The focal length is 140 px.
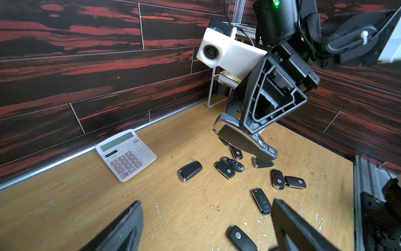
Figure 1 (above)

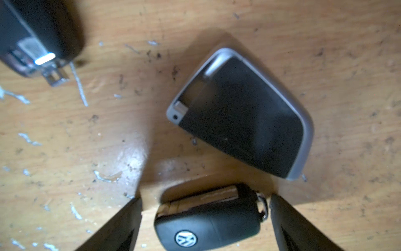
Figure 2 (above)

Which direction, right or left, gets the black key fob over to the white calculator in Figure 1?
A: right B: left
B
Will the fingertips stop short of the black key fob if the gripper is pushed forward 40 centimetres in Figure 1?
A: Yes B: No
B
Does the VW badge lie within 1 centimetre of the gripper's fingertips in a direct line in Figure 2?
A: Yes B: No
B
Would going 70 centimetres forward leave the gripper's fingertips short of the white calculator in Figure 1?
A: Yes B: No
B
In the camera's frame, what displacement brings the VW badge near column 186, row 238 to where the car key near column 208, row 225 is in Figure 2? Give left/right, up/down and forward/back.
Right: 1.3 centimetres, up: 0.9 centimetres and back: 0.3 centimetres.
